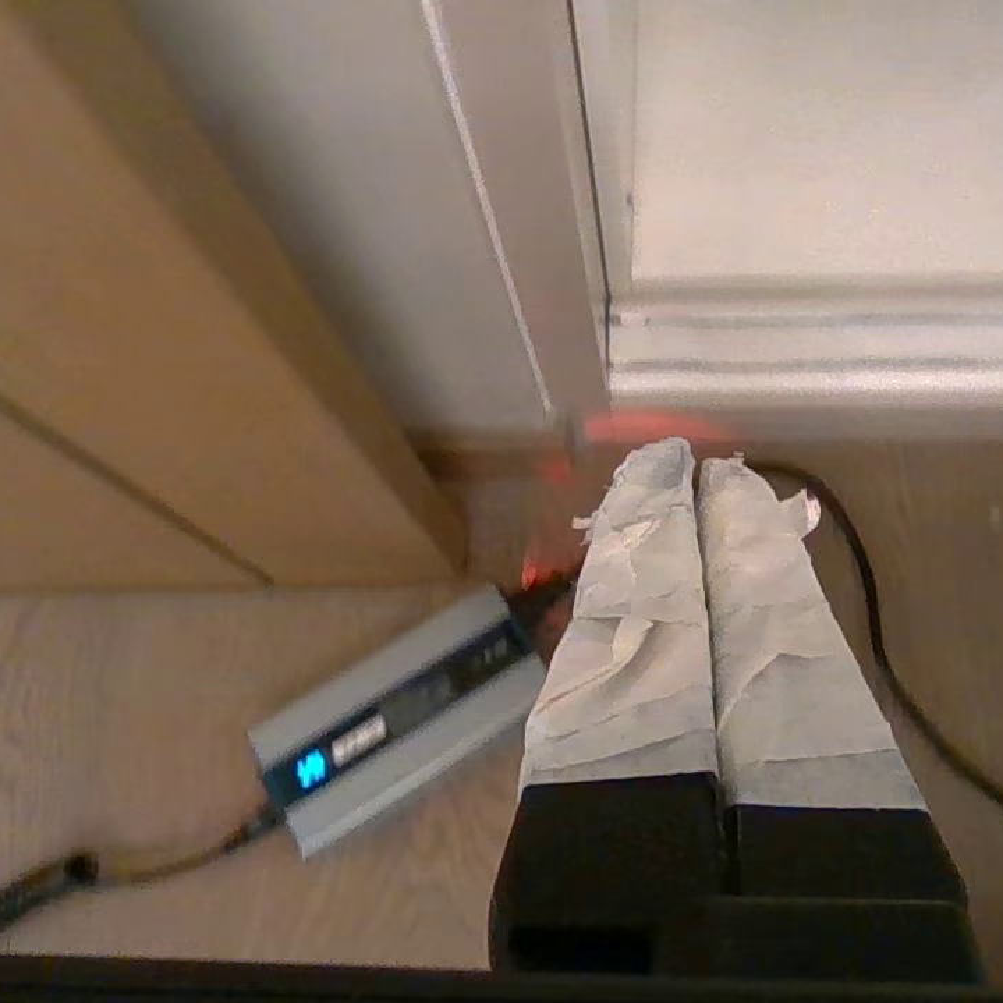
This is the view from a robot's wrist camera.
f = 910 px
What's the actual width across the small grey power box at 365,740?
That'd be about 10.3 cm.
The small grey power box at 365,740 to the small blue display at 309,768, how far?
4.5 cm or so.
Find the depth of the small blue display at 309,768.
66.2 cm or so.
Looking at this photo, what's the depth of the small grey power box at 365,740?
The small grey power box at 365,740 sits about 66.6 cm away.
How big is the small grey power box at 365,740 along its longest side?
Probably 22.0 cm.
